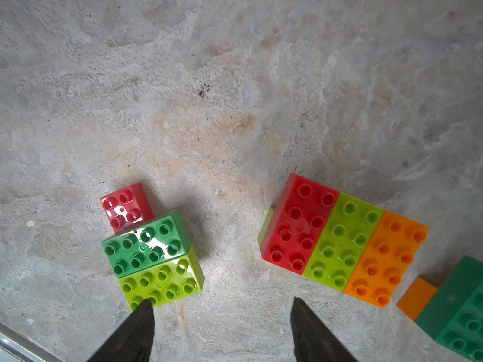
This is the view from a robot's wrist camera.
After mirroring the image horizontally, which of the two has the smaller x coordinate, the green brick at [353, 219] or the lime brick at [172, 279]?
=> the green brick
Would a person facing the camera see the green brick at [353, 219] to the left of the lime brick at [172, 279]?
=> yes
With y measured upward from the image's bottom edge, which of the green brick at [353, 219] or the lime brick at [172, 279] comes first when sorting by y ascending?
=> the lime brick
In image coordinates where y increases downward, which object has the bigger y value: the green brick at [353, 219] or the lime brick at [172, 279]?
=> the lime brick
